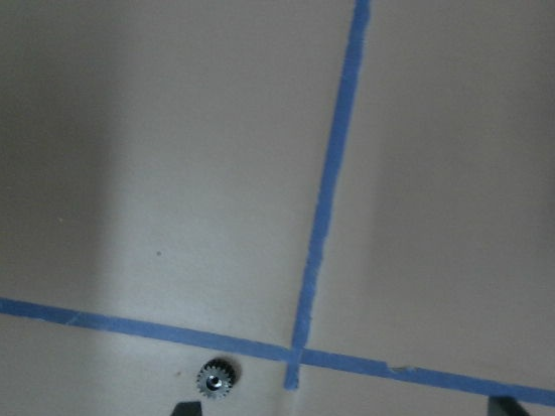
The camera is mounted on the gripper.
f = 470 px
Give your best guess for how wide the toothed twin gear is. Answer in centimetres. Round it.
Measured across, the toothed twin gear comes to 2 cm.

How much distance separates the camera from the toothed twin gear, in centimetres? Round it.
In camera coordinates, the toothed twin gear has a depth of 28 cm.

